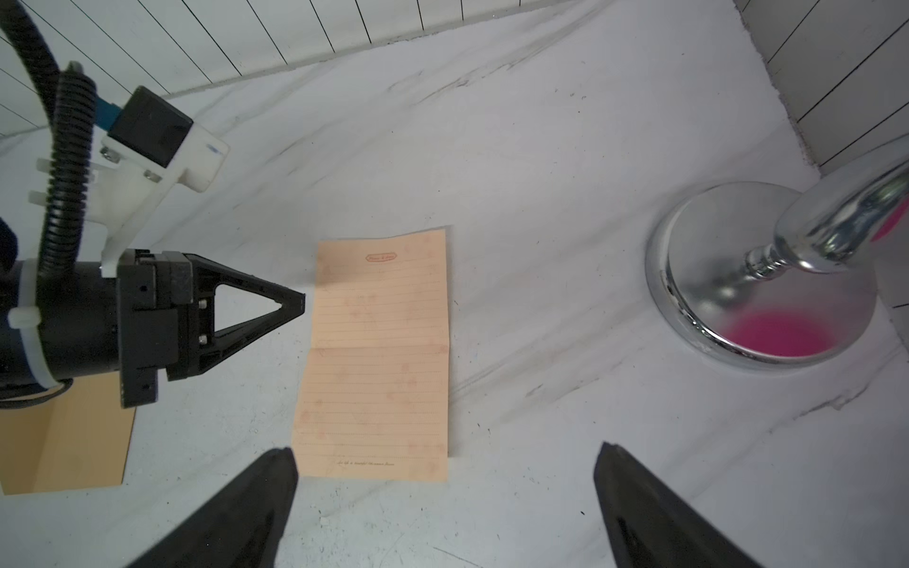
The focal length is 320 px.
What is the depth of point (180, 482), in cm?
30.1
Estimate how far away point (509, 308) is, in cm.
30.1
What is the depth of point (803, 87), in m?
0.330
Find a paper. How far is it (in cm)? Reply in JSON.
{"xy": [370, 421], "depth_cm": 29.0}
